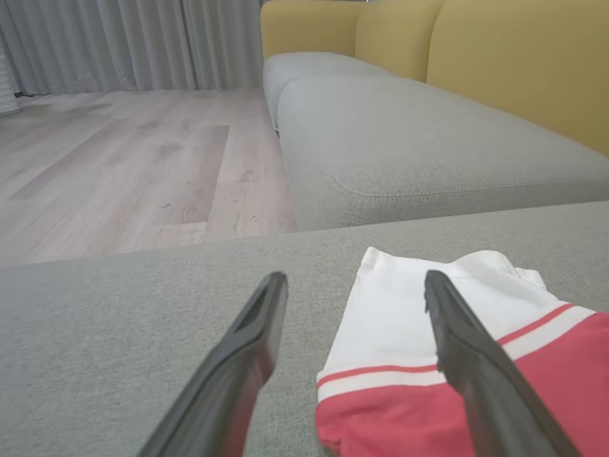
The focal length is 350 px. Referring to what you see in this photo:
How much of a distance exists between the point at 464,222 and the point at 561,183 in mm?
312

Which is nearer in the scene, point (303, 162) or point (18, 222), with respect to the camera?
point (303, 162)

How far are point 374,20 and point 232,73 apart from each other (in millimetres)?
1666

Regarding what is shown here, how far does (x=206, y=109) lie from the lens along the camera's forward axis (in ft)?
8.420

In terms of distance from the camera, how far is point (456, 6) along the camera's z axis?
1176 mm

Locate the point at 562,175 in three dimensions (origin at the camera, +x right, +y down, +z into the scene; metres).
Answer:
(0.407, -0.087, 0.502)

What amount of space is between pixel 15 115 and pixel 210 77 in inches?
56.98

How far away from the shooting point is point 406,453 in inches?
4.91

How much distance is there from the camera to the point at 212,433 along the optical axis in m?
0.061

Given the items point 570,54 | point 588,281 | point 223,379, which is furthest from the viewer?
point 570,54

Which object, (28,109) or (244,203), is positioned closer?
(244,203)

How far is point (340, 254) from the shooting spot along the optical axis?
0.900 feet

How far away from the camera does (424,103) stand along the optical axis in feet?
2.738

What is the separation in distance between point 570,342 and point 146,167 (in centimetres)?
165.2

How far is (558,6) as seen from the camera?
732 mm

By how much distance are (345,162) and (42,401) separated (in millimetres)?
469

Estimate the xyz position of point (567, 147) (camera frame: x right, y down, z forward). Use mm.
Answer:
(480, -152, 582)

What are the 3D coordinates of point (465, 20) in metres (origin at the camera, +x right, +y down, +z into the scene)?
(0.525, -0.684, 1.108)

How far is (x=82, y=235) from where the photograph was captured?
109.9cm

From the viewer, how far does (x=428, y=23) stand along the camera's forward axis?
138.1 cm

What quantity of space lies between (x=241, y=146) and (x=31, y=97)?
2.524 meters

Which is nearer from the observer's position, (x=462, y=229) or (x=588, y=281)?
(x=588, y=281)

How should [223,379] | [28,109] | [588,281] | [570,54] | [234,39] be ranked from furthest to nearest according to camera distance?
[234,39] → [28,109] → [570,54] → [588,281] → [223,379]
